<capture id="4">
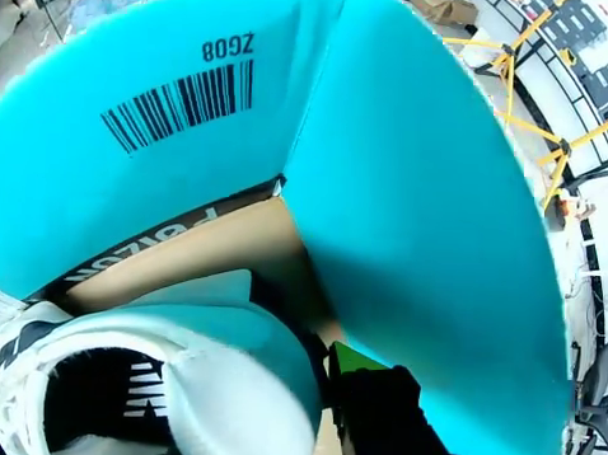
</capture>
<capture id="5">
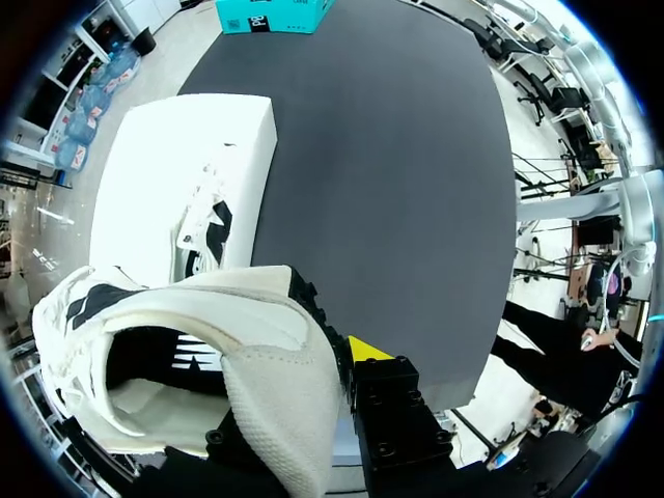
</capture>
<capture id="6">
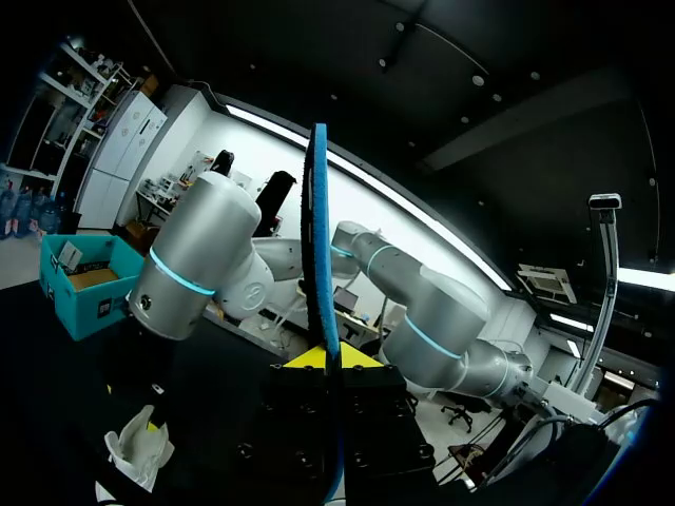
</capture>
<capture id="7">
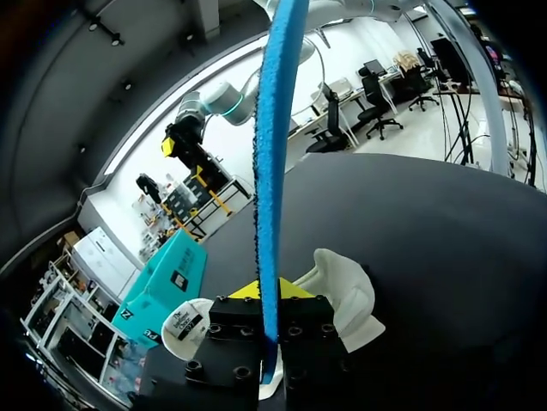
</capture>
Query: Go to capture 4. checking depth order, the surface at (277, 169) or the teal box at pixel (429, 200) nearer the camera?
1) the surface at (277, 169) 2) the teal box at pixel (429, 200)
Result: 2
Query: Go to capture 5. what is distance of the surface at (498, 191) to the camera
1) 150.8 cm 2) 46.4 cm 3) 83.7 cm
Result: 2
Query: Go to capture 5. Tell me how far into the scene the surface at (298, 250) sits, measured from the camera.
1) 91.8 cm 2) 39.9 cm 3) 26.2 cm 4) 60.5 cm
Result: 2
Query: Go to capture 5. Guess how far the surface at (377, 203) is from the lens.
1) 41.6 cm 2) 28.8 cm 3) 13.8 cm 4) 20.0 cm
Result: 1
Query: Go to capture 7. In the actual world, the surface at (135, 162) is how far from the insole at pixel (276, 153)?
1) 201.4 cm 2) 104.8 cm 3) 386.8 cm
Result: 3
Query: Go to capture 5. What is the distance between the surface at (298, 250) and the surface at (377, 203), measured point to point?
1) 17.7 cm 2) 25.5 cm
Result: 1
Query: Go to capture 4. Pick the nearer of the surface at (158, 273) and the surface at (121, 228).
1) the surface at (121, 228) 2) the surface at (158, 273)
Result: 1
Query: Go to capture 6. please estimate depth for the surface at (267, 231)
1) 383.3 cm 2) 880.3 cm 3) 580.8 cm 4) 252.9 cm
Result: 4
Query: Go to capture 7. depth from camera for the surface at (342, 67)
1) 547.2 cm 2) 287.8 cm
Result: 2
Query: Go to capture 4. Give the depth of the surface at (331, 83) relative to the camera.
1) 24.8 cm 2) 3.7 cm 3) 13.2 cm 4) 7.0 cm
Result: 4
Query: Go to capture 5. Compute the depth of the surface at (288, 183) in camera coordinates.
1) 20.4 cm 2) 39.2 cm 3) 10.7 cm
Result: 2
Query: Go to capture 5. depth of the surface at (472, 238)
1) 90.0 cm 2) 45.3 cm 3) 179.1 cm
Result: 2
